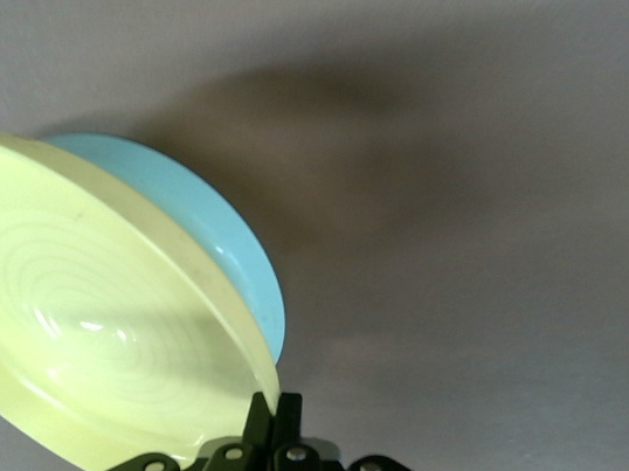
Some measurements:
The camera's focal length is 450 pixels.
### Check which of the surface at (84, 97) and the surface at (612, 243) is farther from the camera.
The surface at (84, 97)

### Between the yellow plate at pixel (73, 312) and the surface at (87, 99), which is at greater depth?
The surface at (87, 99)

### Tell me the distance from the camera to the surface at (254, 414).
13.9 cm

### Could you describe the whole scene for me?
A pale yellow, shiny dish fills the lower left, with the edge of a light blue dish showing behind it. Black gripper fingers are at the yellow dish's rim at the bottom of the view. The background is a plain grey surface with a soft, dark shadow across it.

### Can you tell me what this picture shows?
A black gripper is at the rim of a pale yellow dish, with a light blue dish partly hidden behind it, against a plain grey surface.

### From where this photo was taken, how far away is the surface at (288, 357)?
24.7 cm

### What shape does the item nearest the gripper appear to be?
Round, with a curved rim

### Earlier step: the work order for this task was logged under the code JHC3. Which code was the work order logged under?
JHC3

